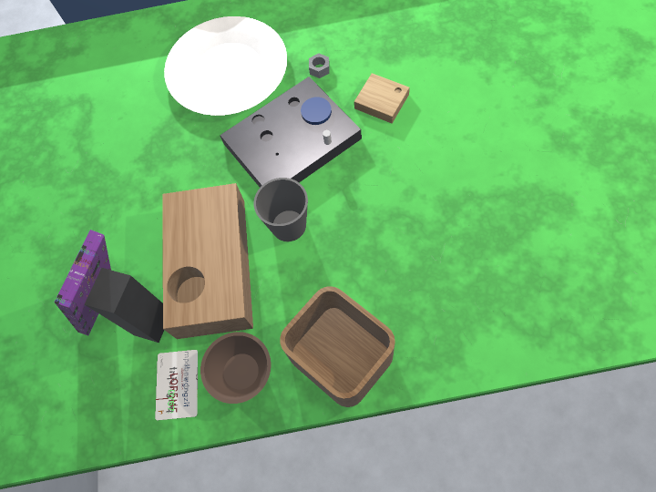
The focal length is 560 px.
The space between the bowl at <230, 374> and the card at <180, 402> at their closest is 0.026 meters.
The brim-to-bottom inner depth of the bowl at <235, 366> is 0.030 meters.
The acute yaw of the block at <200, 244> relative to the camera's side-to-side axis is 83 degrees.
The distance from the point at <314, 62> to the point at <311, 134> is 0.150 meters.
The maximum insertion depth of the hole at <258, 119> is 0.005 meters.
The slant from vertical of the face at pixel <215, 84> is 90 degrees.
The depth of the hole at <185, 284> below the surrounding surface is 0.040 meters.
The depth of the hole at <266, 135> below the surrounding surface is 0.010 meters.
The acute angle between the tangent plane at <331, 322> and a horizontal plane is 0 degrees.
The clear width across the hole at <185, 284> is 0.050 meters.
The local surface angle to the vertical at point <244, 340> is 27 degrees.
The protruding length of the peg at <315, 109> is 0.007 meters.
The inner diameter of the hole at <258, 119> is 0.020 meters.
